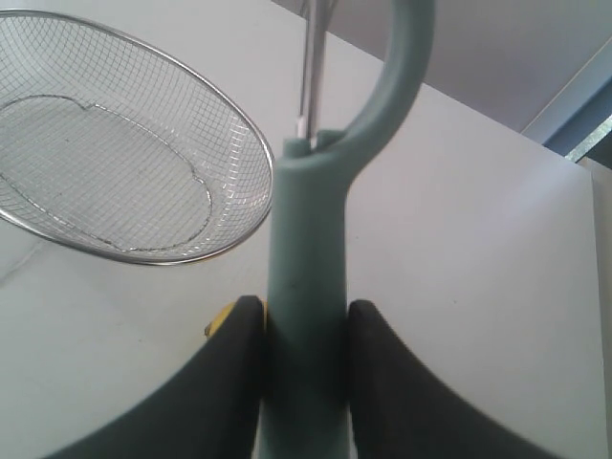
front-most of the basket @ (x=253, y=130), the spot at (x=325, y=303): the spot at (x=325, y=303)
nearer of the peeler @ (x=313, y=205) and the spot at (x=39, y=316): the peeler @ (x=313, y=205)
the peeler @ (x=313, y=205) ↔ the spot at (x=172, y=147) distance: 0.395 metres
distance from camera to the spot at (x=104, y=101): 0.472 metres
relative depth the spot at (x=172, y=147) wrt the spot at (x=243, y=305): 0.361 metres
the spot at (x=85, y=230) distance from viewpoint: 0.392 metres
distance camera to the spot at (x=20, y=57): 0.440 metres
